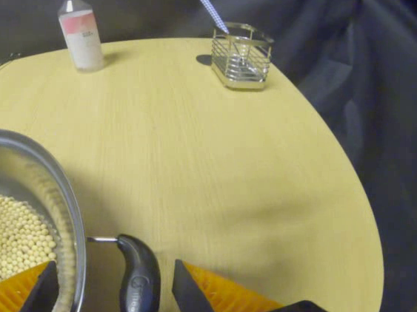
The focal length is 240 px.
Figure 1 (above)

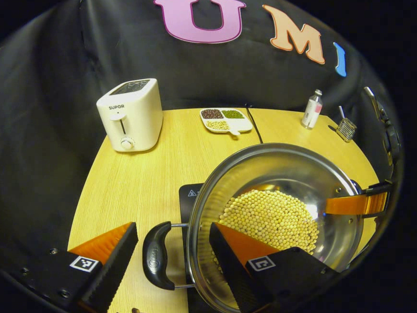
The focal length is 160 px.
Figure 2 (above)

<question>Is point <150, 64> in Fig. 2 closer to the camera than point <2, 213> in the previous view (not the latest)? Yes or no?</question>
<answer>no</answer>
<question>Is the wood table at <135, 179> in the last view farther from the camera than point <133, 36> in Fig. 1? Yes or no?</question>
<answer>no</answer>
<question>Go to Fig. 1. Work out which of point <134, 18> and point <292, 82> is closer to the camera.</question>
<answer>point <134, 18></answer>
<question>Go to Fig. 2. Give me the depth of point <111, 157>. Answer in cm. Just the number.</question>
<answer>35.1</answer>
